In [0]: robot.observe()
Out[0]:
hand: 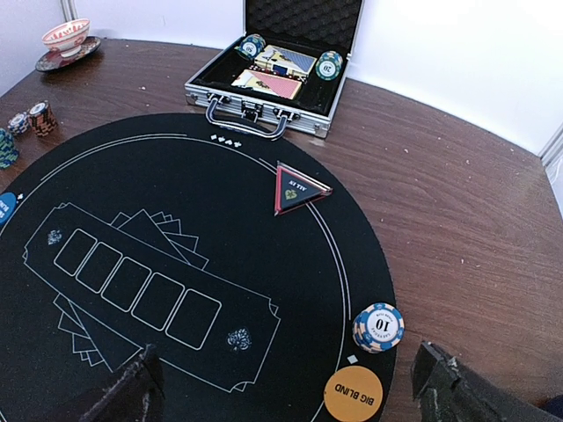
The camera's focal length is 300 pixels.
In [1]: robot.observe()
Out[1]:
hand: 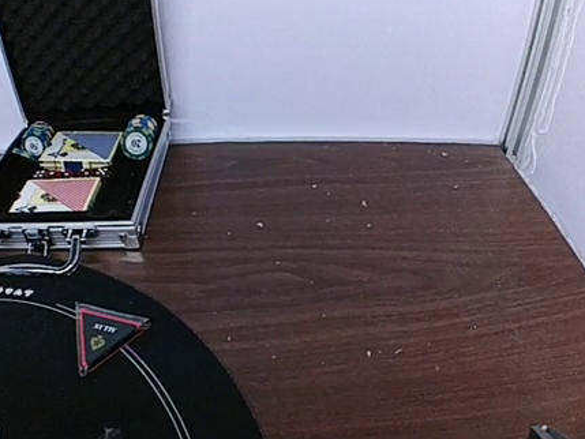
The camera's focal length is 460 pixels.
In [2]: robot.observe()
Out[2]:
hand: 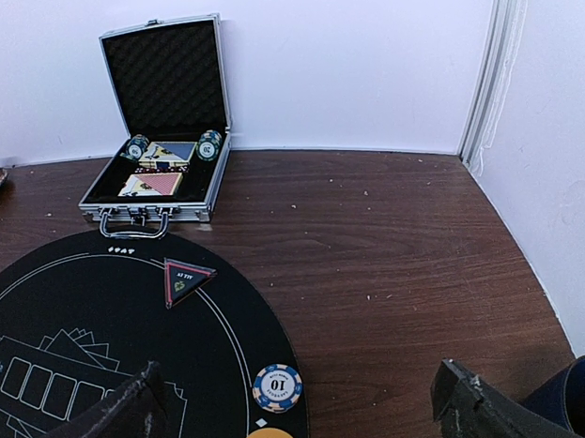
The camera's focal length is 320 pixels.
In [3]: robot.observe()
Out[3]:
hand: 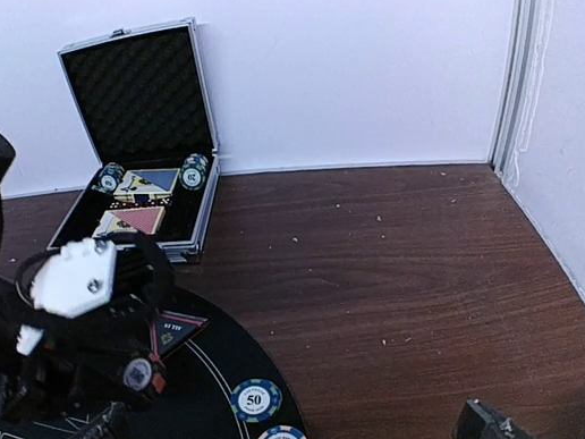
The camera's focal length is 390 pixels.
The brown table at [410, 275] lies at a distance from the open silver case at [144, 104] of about 0.429 m.
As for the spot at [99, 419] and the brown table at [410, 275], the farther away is the brown table at [410, 275].
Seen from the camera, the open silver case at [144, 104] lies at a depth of 0.517 m.
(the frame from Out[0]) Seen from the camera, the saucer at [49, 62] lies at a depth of 0.454 m.
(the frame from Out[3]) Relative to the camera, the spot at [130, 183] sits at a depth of 0.537 m.
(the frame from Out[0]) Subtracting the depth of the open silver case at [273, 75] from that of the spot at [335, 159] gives -0.066 m.
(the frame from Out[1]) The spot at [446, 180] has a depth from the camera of 0.522 m.
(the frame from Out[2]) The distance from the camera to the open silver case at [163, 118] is 0.528 m.
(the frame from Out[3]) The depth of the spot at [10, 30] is 0.445 m.
